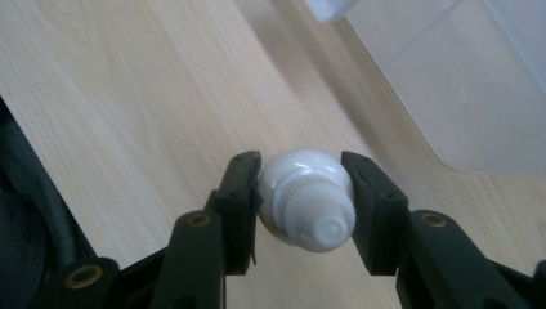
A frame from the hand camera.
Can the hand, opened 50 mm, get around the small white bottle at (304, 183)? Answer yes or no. Yes.
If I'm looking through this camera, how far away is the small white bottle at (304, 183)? 75 mm.
